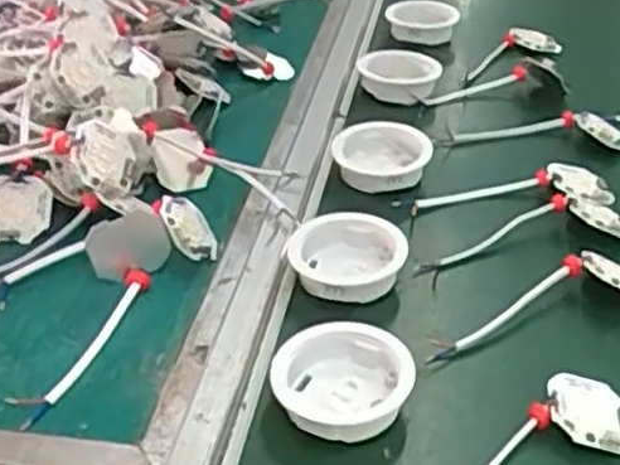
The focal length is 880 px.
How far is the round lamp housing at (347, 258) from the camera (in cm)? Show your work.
Edge pixels: (284, 254), (408, 254)
Physical span ≈ 7.8 cm
Span in the image = 408 - 284 = 124 px
Depth = focal length * physical span / span in the image = 880 * 7.8 / 124 = 55.4 cm
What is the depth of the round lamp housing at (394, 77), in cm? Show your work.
Edge pixels: (355, 64), (441, 75)
Physical span ≈ 7.6 cm
Span in the image = sqrt((441 - 355)^2 + (75 - 64)^2) = 87 px
Depth = focal length * physical span / span in the image = 880 * 7.6 / 87 = 76.9 cm
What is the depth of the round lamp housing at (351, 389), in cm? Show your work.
Edge pixels: (268, 380), (416, 380)
Physical span ≈ 7.8 cm
Span in the image = 416 - 268 = 148 px
Depth = focal length * physical span / span in the image = 880 * 7.8 / 148 = 46.4 cm
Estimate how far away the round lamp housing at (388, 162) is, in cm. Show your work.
Edge pixels: (330, 153), (433, 153)
Physical span ≈ 7.7 cm
Span in the image = 433 - 330 = 103 px
Depth = focal length * physical span / span in the image = 880 * 7.7 / 103 = 65.8 cm
